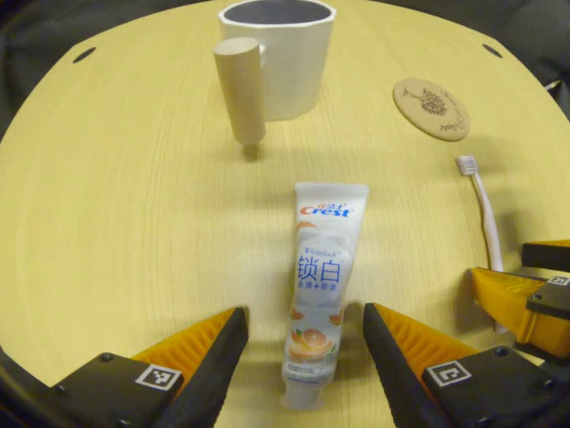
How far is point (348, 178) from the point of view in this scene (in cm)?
19.1

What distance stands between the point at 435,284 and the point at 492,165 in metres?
0.17

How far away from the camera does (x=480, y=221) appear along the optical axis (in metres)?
0.18

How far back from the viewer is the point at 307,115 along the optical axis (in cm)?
21.0

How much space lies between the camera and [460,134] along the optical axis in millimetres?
207

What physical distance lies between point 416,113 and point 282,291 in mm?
230

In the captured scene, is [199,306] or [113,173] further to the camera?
[113,173]

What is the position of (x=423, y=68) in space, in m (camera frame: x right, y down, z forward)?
(0.183, -0.223, 0.241)

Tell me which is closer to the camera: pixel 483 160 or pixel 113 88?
pixel 483 160

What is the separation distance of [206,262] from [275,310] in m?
0.06

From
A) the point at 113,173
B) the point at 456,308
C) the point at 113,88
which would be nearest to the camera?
the point at 456,308

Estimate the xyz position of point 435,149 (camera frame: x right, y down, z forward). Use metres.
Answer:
(0.145, -0.071, 0.202)

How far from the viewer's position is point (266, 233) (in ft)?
0.58

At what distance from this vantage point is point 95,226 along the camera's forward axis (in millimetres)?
177

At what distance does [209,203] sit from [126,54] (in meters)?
0.38

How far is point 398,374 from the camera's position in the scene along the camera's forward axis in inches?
2.96

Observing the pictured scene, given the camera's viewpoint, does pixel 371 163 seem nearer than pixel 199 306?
No

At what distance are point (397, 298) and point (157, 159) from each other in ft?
0.78

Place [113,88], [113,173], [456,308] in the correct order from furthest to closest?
[113,88], [113,173], [456,308]

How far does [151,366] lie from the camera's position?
7.4 centimetres

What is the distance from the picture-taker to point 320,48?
0.14m

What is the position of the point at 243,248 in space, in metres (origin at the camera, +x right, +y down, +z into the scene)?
(-0.030, 0.028, 0.173)

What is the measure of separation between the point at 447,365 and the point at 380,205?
14.2 cm
